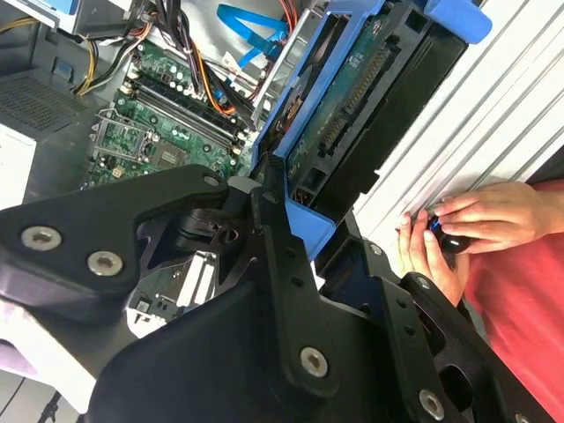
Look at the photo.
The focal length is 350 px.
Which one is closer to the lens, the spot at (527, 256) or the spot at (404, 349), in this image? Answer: The spot at (404, 349)
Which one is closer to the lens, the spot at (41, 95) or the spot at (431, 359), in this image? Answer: The spot at (431, 359)
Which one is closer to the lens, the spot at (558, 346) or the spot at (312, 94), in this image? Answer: The spot at (312, 94)
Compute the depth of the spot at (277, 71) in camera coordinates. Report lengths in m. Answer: 0.296 meters
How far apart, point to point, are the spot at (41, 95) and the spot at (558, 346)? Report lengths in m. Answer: 0.797 meters
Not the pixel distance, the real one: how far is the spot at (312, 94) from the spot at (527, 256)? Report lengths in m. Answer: 0.623 meters
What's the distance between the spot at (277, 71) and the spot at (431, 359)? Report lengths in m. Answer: 0.265 meters
